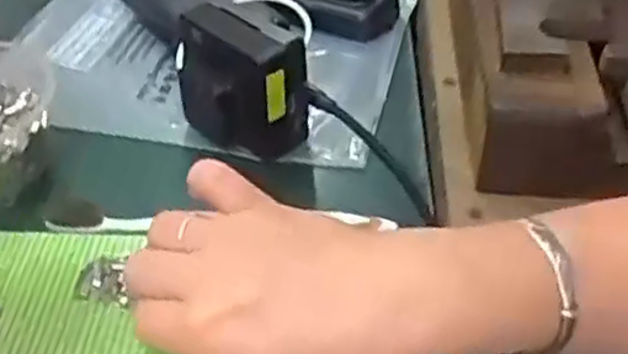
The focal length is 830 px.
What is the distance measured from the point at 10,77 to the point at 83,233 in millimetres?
119

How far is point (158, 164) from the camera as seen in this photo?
0.510 metres

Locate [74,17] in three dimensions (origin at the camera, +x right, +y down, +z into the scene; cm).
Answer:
(-18.2, -12.1, 62.3)

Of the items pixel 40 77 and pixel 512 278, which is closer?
pixel 512 278

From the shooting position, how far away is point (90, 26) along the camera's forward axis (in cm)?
60.9

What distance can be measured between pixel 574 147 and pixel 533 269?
6.13 inches

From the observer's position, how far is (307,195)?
481 mm

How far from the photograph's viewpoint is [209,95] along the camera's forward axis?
484 mm

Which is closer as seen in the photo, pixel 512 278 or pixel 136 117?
pixel 512 278

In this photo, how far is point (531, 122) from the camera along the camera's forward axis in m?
0.443

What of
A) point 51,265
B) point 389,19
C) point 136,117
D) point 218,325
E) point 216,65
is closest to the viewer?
point 218,325

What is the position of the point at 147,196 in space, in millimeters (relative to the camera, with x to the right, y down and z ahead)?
(-105, 12, 516)

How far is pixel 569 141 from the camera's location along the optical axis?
1.477ft

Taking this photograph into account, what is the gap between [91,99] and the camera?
1.723ft

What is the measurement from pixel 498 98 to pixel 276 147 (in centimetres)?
12.8

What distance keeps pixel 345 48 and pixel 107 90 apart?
16.6 cm

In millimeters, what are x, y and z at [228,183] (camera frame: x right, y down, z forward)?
(-36, 3, 348)

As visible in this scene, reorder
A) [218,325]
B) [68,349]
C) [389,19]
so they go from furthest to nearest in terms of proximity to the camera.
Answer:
[389,19]
[68,349]
[218,325]

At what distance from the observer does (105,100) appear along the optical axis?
531 mm

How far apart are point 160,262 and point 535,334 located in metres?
0.150

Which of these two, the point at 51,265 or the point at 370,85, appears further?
the point at 370,85

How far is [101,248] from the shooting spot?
0.424m

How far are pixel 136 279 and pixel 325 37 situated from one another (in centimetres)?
29.3
